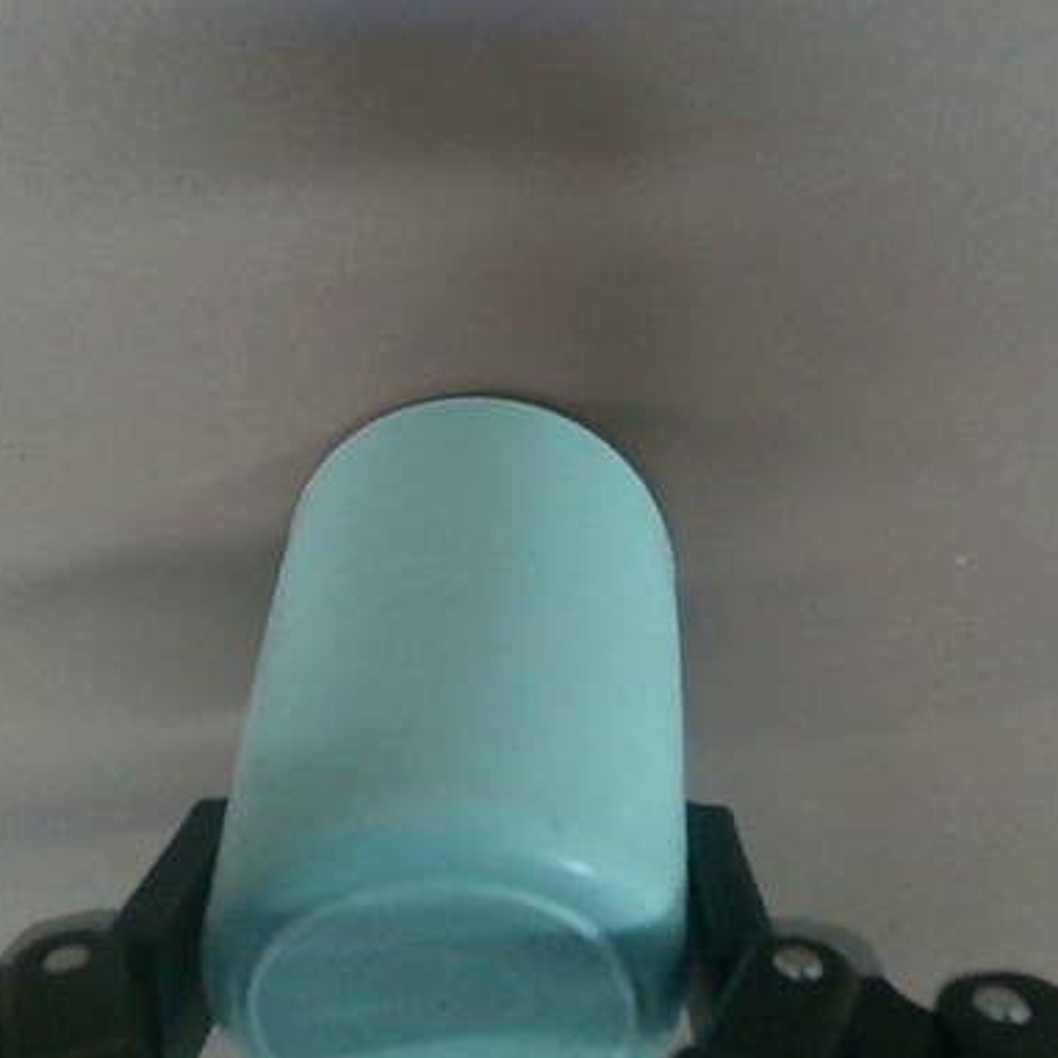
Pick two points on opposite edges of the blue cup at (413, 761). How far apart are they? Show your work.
Real size ≈ 5.6 cm
Opposite edges: (239, 761), (682, 761)
Apparent size = 682 − 239 = 443 px
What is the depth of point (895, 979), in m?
0.241
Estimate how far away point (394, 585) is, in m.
0.141
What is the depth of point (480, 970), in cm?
11.7
